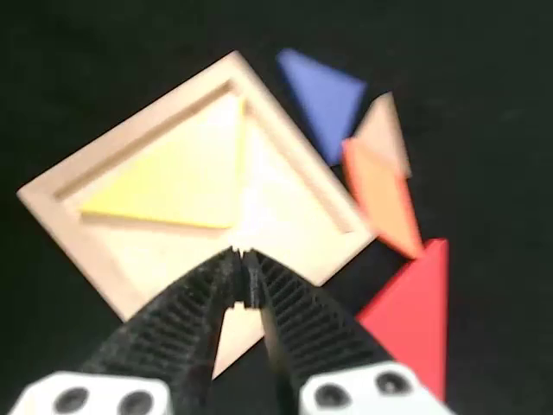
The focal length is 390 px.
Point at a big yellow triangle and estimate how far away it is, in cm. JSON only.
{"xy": [181, 177], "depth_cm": 19.0}
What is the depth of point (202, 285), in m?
0.11
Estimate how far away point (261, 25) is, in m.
0.21
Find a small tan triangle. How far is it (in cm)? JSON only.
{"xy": [385, 130], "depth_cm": 22.0}
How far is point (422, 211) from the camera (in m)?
0.22
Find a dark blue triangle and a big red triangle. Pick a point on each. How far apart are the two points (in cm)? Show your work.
Dark blue triangle: pixel (324, 98), depth ≈ 21.1 cm
Big red triangle: pixel (414, 312), depth ≈ 21.3 cm
Gap in the image plane ≈ 12.5 cm
Depth gap = 21.3 - 21.1 = 0.2 cm
Total distance = sqrt(gap in the image plane^2 + depth gap^2) = sqrt(12.5^2 + 0.2^2) = 12.5 cm
